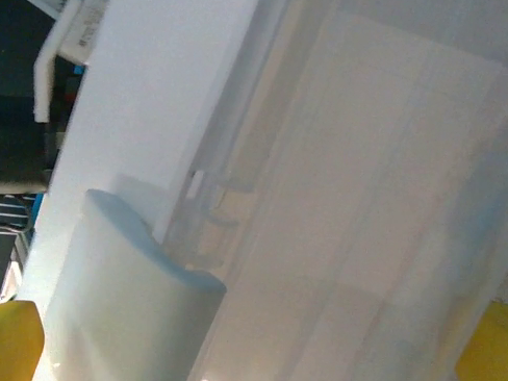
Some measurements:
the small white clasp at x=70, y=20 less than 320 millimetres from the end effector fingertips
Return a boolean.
true
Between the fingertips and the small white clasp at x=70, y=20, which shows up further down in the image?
the fingertips
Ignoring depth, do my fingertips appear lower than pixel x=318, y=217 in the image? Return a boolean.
true
